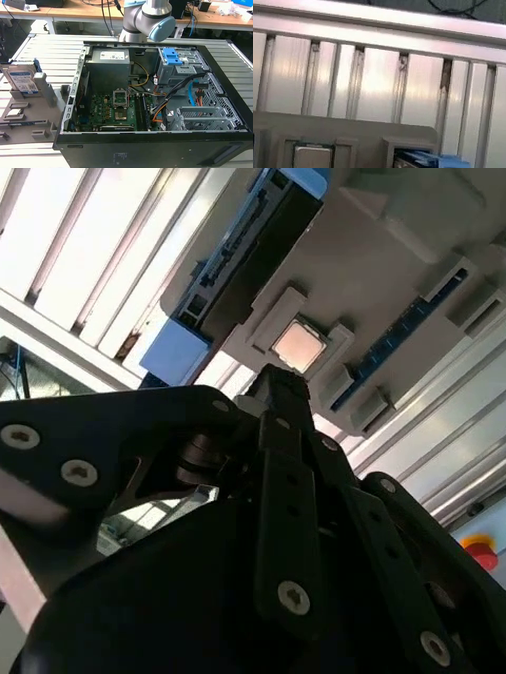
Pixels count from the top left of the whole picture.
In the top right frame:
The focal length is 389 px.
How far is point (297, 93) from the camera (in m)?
0.34
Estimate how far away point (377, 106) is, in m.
0.35
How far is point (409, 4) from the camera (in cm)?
119.7
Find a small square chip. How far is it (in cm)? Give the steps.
Location: (312, 163)
Opposite edges: (293, 165), (330, 165)
Size in pixels = 330 - 293 = 37 px
Actual size ≈ 3.1 cm
Depth = focal length · actual size / size in pixels = 389 · 3.1 / 37 = 32.6 cm
